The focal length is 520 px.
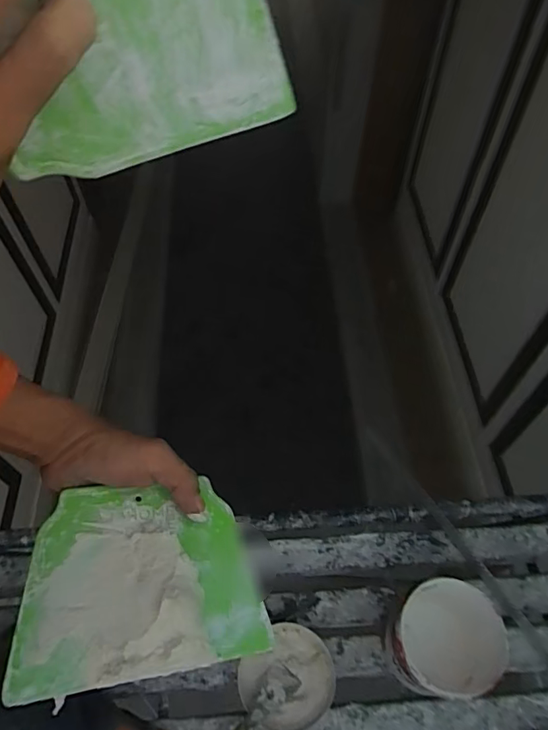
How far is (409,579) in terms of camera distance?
1070mm

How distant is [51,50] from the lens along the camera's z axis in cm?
16.5

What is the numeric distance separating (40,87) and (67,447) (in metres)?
0.259

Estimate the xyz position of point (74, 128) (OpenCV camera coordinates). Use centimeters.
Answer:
(-8.5, -10.1, 22.2)

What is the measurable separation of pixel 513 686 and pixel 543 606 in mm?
172

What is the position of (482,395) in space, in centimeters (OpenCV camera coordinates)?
(110.8, 16.3, 276.6)

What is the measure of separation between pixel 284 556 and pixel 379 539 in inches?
8.17

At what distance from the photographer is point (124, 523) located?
382 millimetres

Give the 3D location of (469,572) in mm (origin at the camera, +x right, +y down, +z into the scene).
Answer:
(403, 429, 1075)

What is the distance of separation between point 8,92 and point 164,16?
0.076 m

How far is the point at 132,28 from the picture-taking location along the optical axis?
20.5 cm

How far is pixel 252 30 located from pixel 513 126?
8.590ft

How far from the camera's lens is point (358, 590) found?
41.65 inches

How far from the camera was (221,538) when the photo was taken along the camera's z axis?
396mm

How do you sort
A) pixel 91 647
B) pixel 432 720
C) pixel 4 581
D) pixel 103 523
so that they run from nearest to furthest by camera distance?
pixel 91 647 → pixel 103 523 → pixel 432 720 → pixel 4 581

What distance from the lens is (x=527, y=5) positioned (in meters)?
2.077

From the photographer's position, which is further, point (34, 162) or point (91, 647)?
point (91, 647)

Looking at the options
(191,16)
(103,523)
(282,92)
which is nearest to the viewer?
(191,16)

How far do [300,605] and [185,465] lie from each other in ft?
2.506

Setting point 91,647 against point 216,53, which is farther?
point 91,647

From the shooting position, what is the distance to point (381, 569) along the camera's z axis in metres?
1.082

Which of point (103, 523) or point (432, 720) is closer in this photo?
point (103, 523)

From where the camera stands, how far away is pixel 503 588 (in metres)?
1.065
